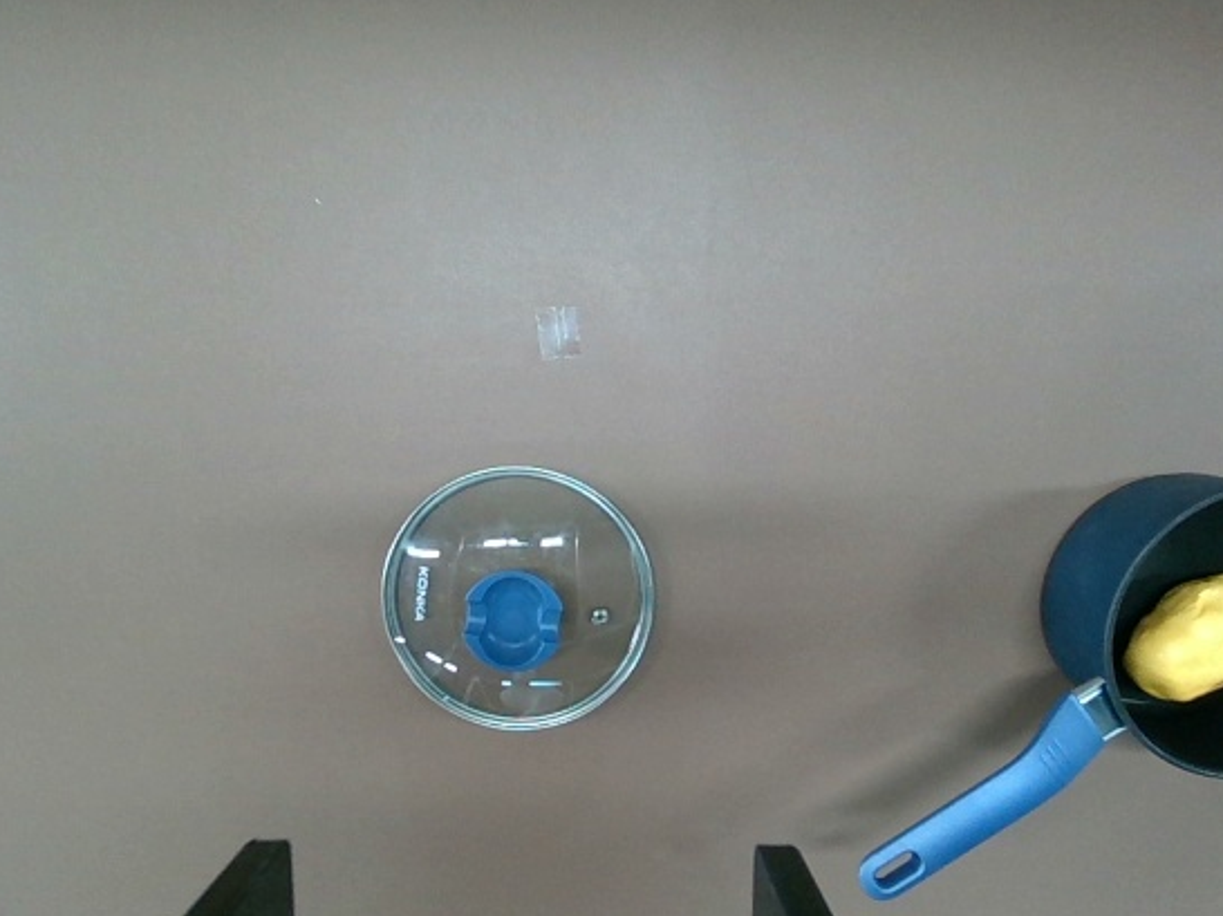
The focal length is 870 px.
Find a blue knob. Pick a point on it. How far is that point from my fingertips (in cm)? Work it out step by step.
Where the fingertips would meet: at (525, 868), depth ≈ 16.4 cm
Blue knob: at (516, 610), depth ≈ 50.2 cm
Ahead = object depth - fingertip depth = 50.2 - 16.4 = 33.8 cm
Right of the fingertips ≈ -2.7 cm
Down from the fingertips ≈ -2.2 cm
Total distance = sqrt(ahead^2 + right^2 + down^2) = sqrt(33.8^2 + (-2.7)^2 + (-2.2)^2) = 34.0 cm
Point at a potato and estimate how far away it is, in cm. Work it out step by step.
Pixel: (1208, 632)
Edge pixels: (1174, 590), (1222, 686)
Apparent size = sqrt((1222 - 1174)^2 + (686 - 590)^2) = 107 px
Real size ≈ 6.2 cm
Distance from the camera = focal length * real size / apparent size = 870 * 6.2 / 107 = 50.4 cm
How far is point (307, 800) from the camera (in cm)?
58.0
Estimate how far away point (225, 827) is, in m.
0.58
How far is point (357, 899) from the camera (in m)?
0.59
